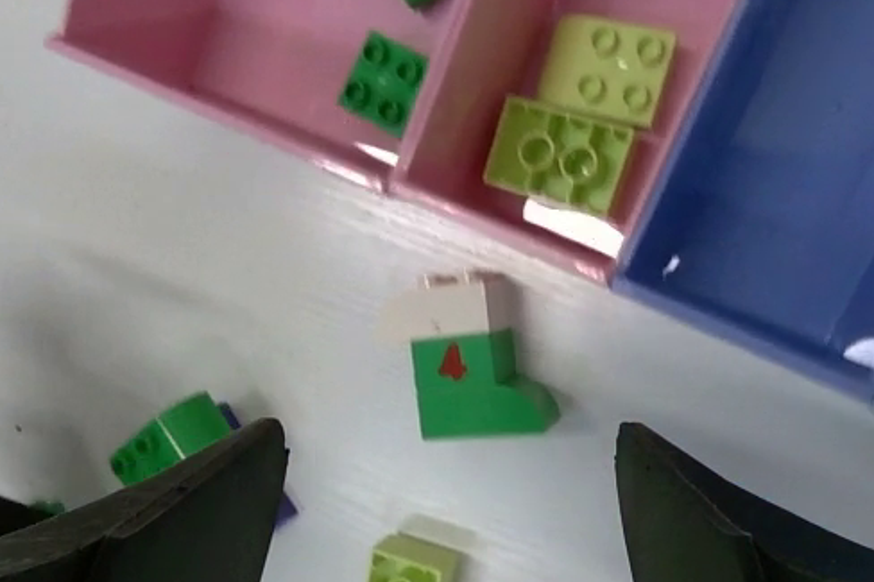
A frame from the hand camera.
Operator: Is the x-value of the dark green lego seen at (380, 92) larger than that of the yellow-green lego seen at (608, 67) in the image?
Robot: no
Operator: To close the sideways distance to the yellow-green lego seen at (608, 67), should the arm shift left or right as seen by the wrist camera?
Robot: right
